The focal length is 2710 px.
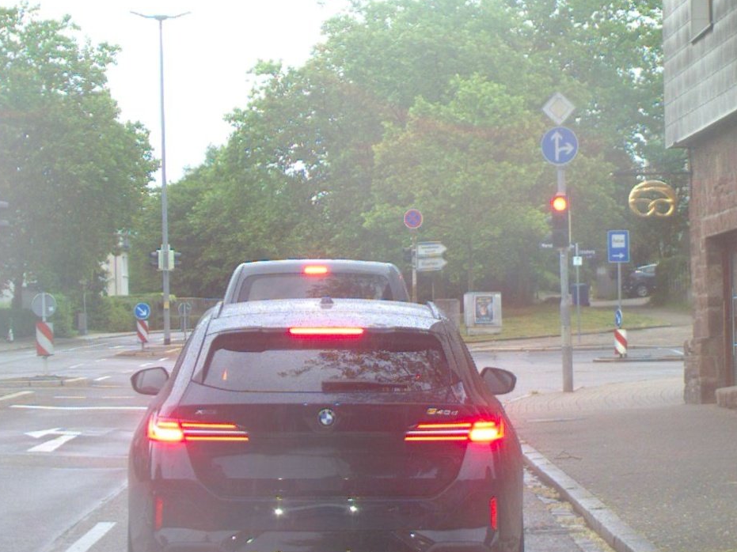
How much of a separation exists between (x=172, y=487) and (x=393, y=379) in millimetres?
1104

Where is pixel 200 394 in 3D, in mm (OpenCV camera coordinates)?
(-752, 528, 12173)

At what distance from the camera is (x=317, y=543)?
12.1 m

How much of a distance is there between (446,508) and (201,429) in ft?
3.80

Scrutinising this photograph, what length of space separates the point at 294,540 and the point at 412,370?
36.4 inches

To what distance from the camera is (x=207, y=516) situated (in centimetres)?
1218

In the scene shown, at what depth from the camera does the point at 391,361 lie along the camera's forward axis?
1219cm

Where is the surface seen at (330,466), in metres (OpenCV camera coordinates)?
(-0.17, 0.85, 12.16)

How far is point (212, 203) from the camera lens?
12.2 meters

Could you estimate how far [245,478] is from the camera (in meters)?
12.2

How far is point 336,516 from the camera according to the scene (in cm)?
1211

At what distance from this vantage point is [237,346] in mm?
12202

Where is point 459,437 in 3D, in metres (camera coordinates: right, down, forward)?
(0.41, 0.72, 12.18)

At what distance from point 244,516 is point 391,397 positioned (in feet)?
2.79

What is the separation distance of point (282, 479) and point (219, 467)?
287 millimetres

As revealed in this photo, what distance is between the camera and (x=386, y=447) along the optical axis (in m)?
12.2

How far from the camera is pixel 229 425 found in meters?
12.2

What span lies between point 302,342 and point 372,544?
3.13ft
